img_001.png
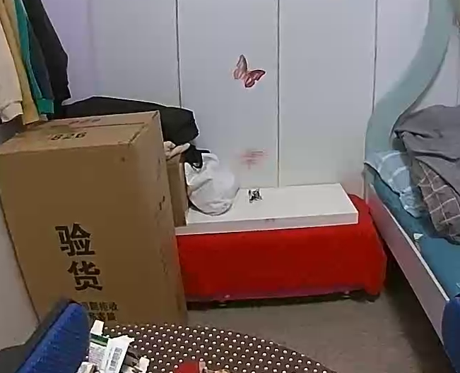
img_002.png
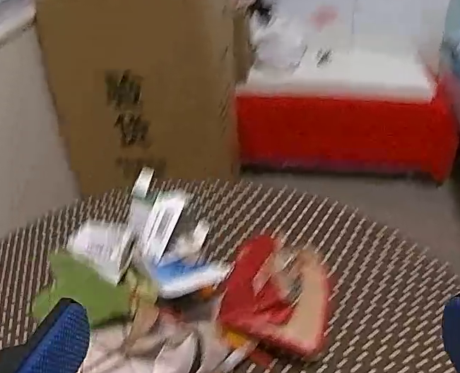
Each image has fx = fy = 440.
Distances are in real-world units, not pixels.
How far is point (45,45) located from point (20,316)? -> 0.86 m.
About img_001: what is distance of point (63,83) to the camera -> 1.46 m.
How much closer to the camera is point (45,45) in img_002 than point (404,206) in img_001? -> 0.49 m.
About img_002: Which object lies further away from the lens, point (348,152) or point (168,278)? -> Point (348,152).
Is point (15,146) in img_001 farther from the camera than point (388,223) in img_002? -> No.
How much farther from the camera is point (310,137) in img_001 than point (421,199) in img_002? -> 0.31 m.
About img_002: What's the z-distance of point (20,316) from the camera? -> 0.36 m.
